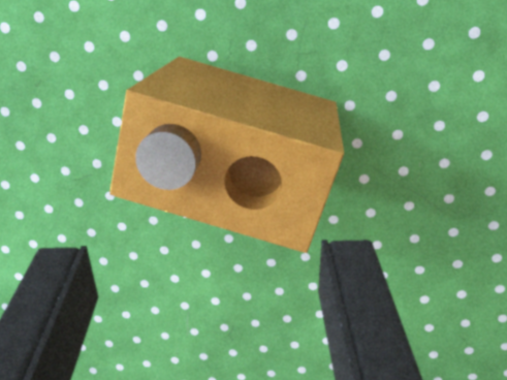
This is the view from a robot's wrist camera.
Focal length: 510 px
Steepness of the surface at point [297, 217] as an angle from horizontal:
0 deg
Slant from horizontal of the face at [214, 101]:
90 deg
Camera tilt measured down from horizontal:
66 deg
